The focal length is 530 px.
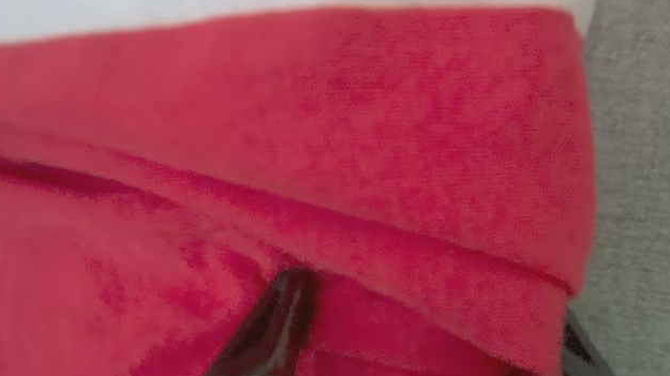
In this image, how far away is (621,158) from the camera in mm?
97

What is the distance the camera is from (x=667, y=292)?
0.292 feet

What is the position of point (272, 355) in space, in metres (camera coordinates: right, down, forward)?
(-0.010, 0.026, 0.084)

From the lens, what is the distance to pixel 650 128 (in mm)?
96

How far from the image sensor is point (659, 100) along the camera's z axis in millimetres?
96

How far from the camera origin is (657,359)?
88 mm

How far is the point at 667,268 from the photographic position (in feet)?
0.295

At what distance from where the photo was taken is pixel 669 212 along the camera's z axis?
0.091m

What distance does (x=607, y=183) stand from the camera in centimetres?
9.7

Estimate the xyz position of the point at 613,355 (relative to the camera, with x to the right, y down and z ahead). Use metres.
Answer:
(0.052, 0.032, 0.091)
